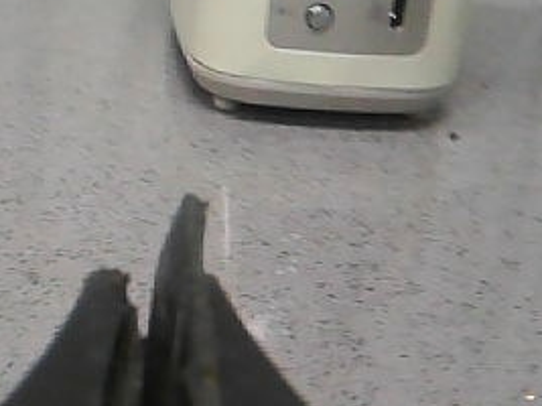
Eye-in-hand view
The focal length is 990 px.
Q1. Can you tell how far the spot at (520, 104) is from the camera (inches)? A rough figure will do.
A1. about 24 in

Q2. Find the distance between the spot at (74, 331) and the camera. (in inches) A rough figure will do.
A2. about 4 in

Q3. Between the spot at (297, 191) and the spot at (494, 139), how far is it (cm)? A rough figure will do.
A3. about 14 cm

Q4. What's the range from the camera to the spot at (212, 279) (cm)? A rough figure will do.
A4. about 12 cm

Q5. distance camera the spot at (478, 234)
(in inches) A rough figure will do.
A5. about 18 in

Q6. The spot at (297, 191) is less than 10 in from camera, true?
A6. no

